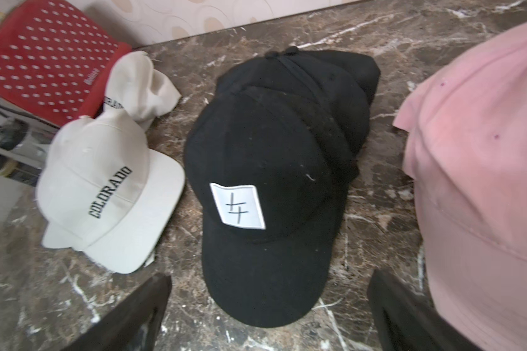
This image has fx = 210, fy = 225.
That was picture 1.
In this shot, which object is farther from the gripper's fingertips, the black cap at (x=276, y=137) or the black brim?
The black brim.
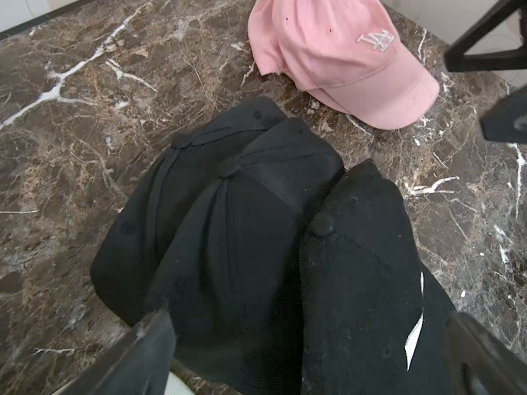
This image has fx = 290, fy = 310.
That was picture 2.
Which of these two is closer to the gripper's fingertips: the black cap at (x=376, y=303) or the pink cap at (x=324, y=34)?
The black cap.
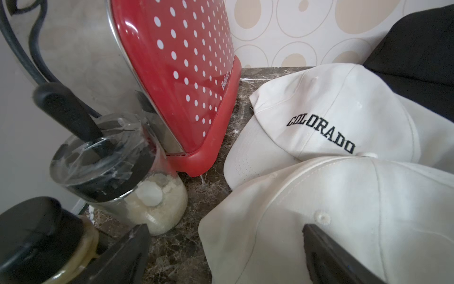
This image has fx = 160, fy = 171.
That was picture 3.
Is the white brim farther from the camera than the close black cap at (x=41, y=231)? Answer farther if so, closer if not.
Farther.
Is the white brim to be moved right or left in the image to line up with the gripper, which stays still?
Left.
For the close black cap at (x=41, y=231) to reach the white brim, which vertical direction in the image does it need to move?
Up.
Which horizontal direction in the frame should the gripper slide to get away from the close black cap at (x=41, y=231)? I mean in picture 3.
Right.
